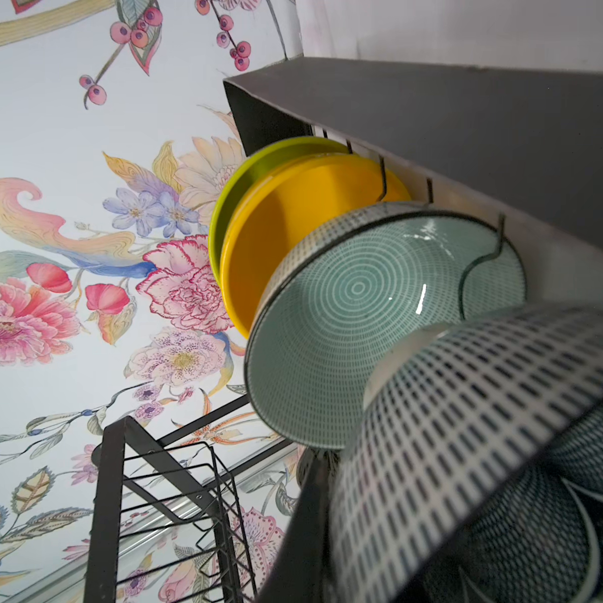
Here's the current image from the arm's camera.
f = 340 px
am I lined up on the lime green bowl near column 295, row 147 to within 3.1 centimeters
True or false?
false

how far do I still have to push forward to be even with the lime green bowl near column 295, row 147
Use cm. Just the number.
11.2

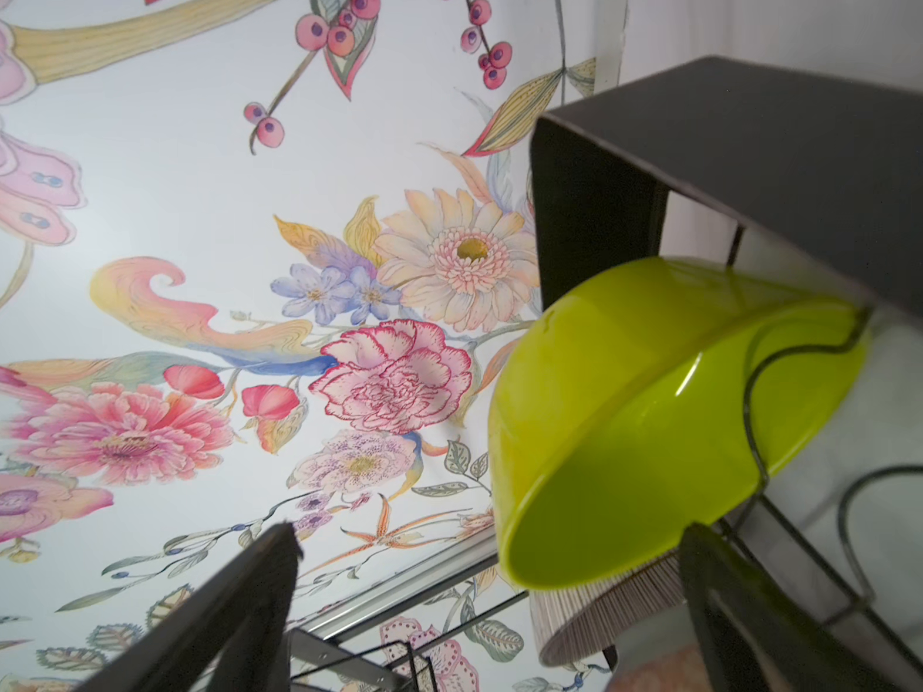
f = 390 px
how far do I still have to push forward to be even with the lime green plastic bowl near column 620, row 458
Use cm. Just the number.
5.4

